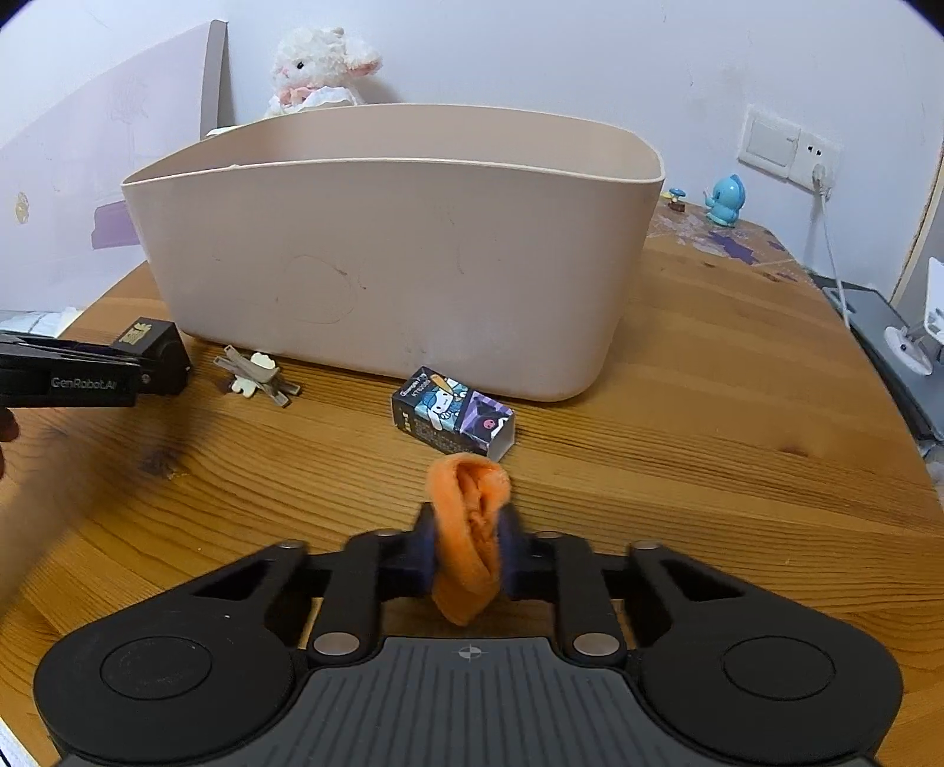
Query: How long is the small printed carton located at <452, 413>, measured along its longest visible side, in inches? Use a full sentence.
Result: The estimated length of the small printed carton located at <452, 413> is 2.2 inches.
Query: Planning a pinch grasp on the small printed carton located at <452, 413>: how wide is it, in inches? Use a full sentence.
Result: Measured across, the small printed carton located at <452, 413> comes to 1.2 inches.
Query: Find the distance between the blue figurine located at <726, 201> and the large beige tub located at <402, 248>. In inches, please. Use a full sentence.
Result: The segment joining the blue figurine located at <726, 201> and the large beige tub located at <402, 248> has a length of 19.9 inches.
